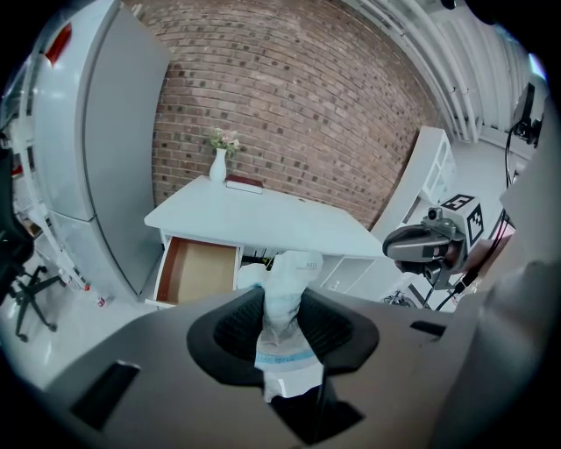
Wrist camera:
the desk @ 253,220 further from lens than the spot at pixel 298,116
Reply YES or NO. NO
the crumpled packet @ 293,271 further from lens than the open drawer @ 196,269
Reply YES or NO. NO
the spot at pixel 230,211 further from lens than the brick wall @ 289,104
Reply YES or NO. NO
the spot at pixel 196,237 further from lens than the spot at pixel 329,133
Reply YES or NO. NO
the spot at pixel 296,229 further from lens than the spot at pixel 334,210
Reply YES or NO. NO
What is the depth value of the spot at pixel 225,205? (Unit: mm) A rough figure will do. 582
How much is the distance from the crumpled packet @ 293,271 to the desk @ 253,220? (Unit: mm) A rough figure will do. 479
